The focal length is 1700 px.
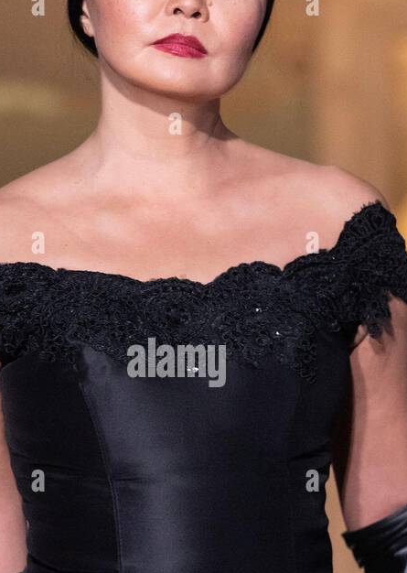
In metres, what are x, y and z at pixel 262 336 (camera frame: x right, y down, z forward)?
(0.05, 0.05, 1.59)

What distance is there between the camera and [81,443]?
160 centimetres

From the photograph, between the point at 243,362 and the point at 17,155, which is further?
the point at 17,155

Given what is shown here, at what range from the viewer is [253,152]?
5.83 feet

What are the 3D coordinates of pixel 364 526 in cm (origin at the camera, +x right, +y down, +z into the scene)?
(16, 24, 172)

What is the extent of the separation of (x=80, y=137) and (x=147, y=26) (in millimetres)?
2963

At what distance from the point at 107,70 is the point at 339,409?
42 cm

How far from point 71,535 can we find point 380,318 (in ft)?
1.23

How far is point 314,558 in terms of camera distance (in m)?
1.62

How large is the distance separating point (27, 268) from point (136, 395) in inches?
6.6

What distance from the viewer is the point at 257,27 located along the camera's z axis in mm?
1690

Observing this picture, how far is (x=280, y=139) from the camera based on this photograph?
15.7 feet

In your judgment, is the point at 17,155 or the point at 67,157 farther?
the point at 17,155

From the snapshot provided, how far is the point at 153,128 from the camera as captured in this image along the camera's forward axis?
5.59 feet

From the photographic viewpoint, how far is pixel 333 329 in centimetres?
165

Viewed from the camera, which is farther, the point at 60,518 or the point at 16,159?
the point at 16,159

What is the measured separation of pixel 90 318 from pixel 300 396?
0.70ft

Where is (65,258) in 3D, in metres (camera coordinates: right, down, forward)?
(-0.13, -0.03, 1.64)

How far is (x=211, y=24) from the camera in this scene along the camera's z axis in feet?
5.40

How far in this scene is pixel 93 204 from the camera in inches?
66.3

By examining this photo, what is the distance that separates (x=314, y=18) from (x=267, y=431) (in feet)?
11.3
